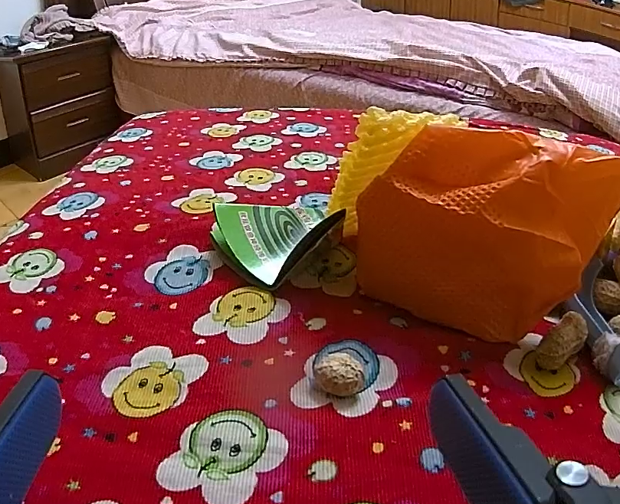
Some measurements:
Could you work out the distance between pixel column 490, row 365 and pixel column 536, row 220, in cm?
6.0 centimeters
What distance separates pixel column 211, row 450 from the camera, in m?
0.143 meters
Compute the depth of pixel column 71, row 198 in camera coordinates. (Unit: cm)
29.0 centimeters
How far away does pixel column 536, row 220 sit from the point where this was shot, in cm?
17.0 centimeters
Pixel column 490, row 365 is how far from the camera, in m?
0.178 meters
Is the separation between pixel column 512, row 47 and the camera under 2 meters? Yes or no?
yes
